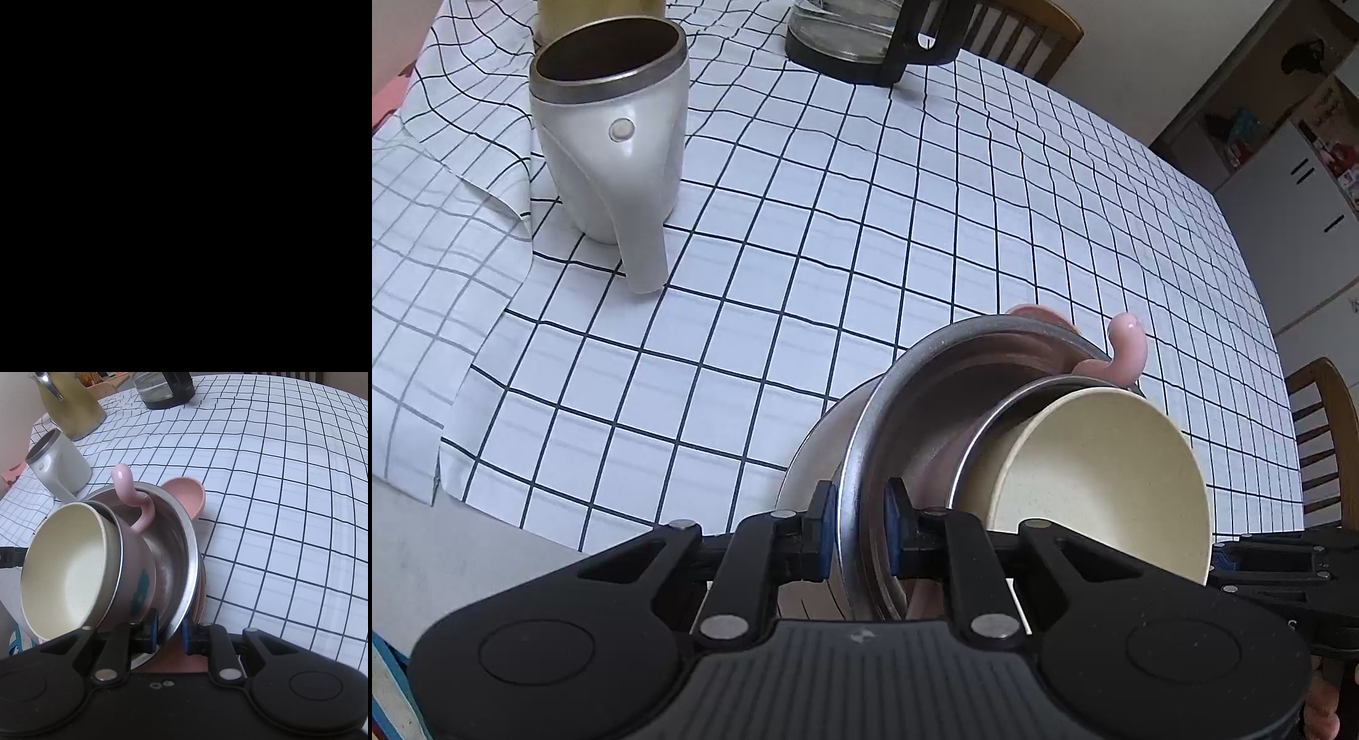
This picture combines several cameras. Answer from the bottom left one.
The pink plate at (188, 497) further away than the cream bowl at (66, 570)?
Yep
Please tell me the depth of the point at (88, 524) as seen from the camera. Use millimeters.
About 160 mm from the camera.
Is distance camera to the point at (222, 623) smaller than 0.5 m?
Yep
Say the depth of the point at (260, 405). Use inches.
Roughly 13.4 in.
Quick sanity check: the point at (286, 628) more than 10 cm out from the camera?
Yep
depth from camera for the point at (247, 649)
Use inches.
It's 3.3 in away.
